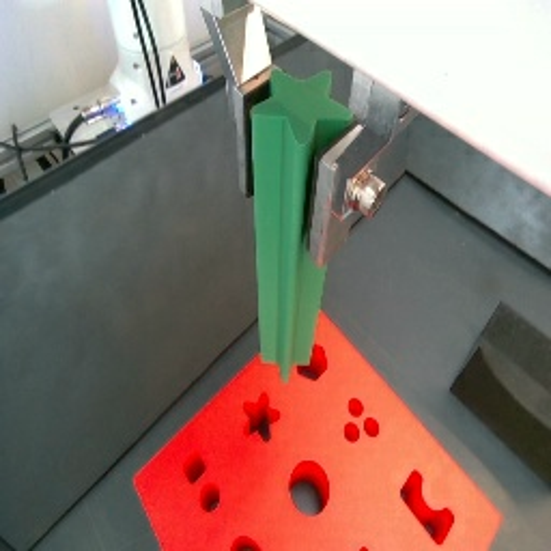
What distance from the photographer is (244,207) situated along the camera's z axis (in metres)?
0.42

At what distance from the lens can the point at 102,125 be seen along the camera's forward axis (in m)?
0.58

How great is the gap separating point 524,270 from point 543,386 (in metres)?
0.15

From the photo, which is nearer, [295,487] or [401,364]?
[295,487]

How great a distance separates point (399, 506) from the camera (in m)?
0.29

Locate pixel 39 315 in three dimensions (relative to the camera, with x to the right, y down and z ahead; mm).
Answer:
(-214, 26, 312)

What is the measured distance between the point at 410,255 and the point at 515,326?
146 millimetres

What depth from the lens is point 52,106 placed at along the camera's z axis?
739mm

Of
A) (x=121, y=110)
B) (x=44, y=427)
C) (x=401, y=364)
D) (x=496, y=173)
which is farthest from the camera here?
(x=121, y=110)

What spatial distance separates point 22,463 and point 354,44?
376 mm

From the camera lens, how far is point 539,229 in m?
0.48

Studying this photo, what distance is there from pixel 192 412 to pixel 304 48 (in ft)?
1.27

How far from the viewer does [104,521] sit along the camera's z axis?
0.33 m

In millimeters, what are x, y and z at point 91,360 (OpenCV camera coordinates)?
(-178, 62, 335)

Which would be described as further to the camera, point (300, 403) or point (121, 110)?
point (121, 110)

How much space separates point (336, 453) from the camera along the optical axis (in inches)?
12.21

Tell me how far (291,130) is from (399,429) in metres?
0.28

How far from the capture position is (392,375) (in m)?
0.40

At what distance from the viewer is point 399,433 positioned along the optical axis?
318 millimetres

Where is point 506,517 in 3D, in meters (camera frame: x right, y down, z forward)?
(0.234, 0.177, 0.329)

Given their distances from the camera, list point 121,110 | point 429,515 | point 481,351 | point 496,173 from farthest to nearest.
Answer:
point 121,110 > point 496,173 > point 481,351 > point 429,515

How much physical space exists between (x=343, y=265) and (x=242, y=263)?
15.4cm
